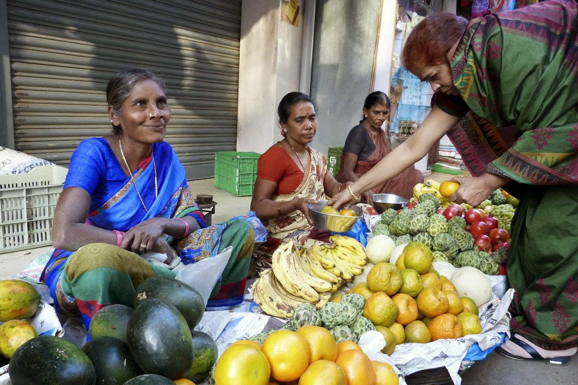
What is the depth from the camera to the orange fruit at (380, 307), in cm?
196.8
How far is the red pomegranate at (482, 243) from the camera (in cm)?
307.6
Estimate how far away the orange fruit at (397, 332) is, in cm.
202.1
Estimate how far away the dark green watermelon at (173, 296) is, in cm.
159.2
